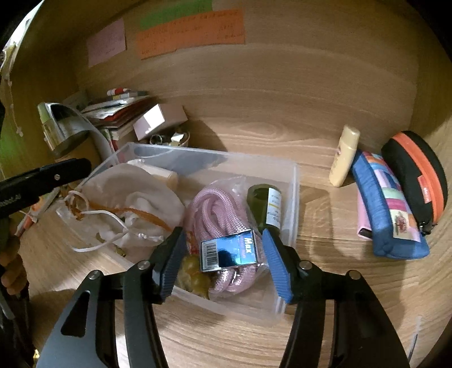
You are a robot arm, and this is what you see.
From this photo, how wide is the blue staple box near (x=228, y=250)?

25 millimetres.

distance from camera to the dark green bottle near (x=267, y=204)?

174 millimetres.

i need the depth for the blue staple box near (x=228, y=250)

131 millimetres.

How far away from the viewer does the cream tube near (x=343, y=156) sit?

214 millimetres.

How far away from the viewer does the white drawstring bag near (x=135, y=198) sit?

147 millimetres.

How far apart are the cream tube near (x=343, y=156) and the white drawstring bag near (x=135, y=198) in real space, point to point?

276 millimetres.

